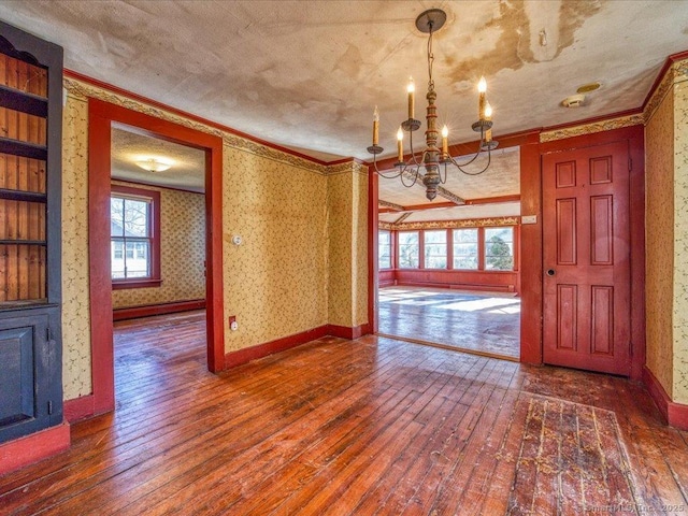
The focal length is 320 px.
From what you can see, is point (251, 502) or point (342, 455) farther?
point (342, 455)

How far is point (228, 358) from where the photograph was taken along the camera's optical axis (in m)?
3.40

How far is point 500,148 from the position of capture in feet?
12.2

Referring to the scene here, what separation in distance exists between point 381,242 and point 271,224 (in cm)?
841

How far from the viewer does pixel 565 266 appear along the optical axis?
132 inches

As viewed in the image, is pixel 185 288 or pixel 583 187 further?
pixel 185 288

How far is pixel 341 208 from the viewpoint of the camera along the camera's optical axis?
4598 millimetres

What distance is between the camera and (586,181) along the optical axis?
10.6 feet

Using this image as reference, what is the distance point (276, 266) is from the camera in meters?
3.99

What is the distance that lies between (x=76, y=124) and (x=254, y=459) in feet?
8.73

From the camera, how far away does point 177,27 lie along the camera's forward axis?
185 centimetres

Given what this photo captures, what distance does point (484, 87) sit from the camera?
1.54m

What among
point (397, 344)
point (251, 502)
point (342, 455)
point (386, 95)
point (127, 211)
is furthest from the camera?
point (127, 211)

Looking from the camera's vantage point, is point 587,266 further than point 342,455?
Yes

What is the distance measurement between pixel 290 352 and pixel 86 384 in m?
2.01

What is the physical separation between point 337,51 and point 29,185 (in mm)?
2161

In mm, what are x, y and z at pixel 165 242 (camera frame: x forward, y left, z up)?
(6551, 3650, 318)

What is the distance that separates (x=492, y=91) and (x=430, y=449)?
2.70 m

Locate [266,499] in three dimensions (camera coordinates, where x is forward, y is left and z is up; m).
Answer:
(1.58, 0.38, -1.19)

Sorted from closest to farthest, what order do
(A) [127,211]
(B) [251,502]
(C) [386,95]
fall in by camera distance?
(B) [251,502], (C) [386,95], (A) [127,211]

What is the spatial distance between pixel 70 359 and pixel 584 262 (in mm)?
4571

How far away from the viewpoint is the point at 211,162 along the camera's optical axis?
3271 mm

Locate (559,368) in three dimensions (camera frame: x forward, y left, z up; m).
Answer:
(3.37, -2.26, -1.16)
